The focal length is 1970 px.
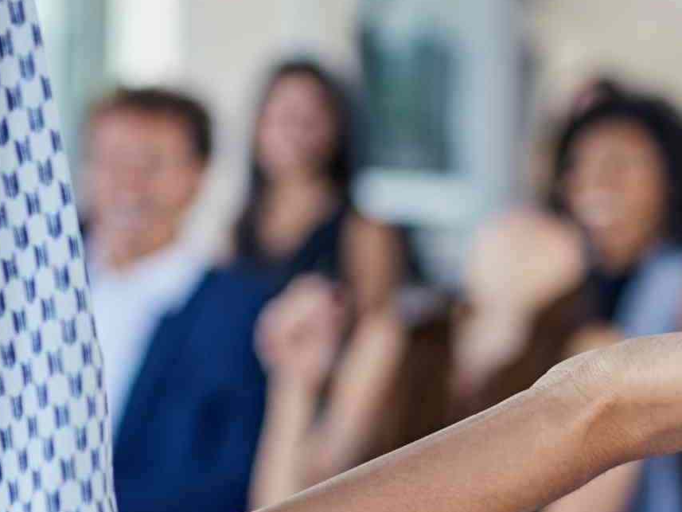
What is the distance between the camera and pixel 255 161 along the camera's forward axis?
5486 millimetres

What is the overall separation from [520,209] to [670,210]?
749mm

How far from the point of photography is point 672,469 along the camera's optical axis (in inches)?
154

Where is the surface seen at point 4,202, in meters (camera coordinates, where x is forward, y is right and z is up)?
(0.90, -0.15, 0.02)

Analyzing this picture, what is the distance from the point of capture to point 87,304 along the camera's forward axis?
35.7 inches

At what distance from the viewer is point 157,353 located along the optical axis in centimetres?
398

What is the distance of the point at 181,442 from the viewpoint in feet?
12.6

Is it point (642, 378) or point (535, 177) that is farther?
point (535, 177)

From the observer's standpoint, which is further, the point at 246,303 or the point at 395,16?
the point at 395,16

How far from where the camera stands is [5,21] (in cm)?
92

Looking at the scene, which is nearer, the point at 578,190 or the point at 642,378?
the point at 642,378

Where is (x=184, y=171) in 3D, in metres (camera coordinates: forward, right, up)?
(4.54, -0.36, 0.19)

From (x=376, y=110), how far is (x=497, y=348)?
402cm

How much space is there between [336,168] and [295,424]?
167 centimetres

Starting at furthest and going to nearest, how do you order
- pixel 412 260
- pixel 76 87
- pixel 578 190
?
1. pixel 76 87
2. pixel 412 260
3. pixel 578 190

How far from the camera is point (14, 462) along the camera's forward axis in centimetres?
87

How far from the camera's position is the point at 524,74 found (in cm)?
760

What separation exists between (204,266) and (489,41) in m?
3.54

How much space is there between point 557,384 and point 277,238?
171 inches

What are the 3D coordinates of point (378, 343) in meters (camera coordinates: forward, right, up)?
(3.88, 0.07, -0.17)

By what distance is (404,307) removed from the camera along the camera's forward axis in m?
4.10

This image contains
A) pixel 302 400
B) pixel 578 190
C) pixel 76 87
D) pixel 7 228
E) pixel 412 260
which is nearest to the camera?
pixel 7 228

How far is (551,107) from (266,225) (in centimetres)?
235
